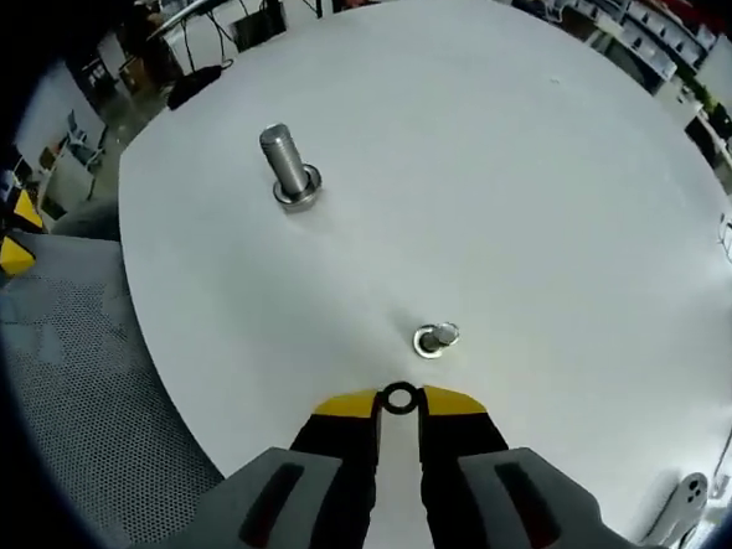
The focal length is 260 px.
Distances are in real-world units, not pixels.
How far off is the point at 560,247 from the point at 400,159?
0.488 feet

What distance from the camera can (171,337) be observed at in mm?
171

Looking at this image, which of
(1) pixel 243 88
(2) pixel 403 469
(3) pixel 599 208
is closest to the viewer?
(2) pixel 403 469

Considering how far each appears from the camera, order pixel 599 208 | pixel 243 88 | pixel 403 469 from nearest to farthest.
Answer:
1. pixel 403 469
2. pixel 599 208
3. pixel 243 88

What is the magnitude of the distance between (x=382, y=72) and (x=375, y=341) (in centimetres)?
30.3

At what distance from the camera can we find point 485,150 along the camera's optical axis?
0.198 meters

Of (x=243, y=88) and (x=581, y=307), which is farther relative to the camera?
(x=243, y=88)

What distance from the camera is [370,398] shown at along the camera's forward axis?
97 millimetres

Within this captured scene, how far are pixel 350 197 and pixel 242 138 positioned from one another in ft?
0.513

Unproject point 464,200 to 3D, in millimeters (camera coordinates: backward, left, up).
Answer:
(-183, -74, 57)

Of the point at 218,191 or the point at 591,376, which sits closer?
the point at 591,376

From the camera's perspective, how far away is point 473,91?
9.04 inches

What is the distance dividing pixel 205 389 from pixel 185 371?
0.025 metres

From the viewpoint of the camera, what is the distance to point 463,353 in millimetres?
150

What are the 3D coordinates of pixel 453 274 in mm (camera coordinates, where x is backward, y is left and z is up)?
(-166, -57, 0)

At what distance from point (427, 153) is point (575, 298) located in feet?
0.551

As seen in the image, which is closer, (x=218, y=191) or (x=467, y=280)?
(x=467, y=280)

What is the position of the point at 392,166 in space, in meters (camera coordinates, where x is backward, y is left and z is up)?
(-0.198, -0.020, 0.087)

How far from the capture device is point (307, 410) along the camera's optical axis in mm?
148

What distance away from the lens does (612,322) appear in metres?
0.139

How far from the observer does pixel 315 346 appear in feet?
0.525

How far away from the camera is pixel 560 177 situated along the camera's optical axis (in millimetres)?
184

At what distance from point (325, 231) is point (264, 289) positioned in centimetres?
6.0
